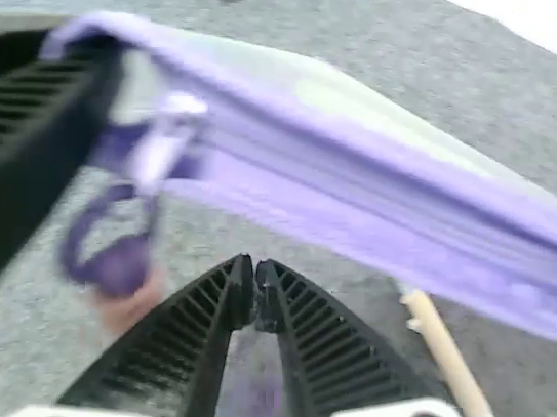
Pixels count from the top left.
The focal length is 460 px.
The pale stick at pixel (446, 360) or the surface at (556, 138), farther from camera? the surface at (556, 138)
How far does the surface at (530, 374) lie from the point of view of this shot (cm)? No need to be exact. 23 cm
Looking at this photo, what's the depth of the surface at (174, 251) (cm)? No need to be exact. 28 cm
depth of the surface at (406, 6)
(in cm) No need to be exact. 41 cm
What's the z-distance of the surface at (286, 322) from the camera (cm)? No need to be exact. 11 cm
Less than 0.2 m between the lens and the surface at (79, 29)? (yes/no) yes
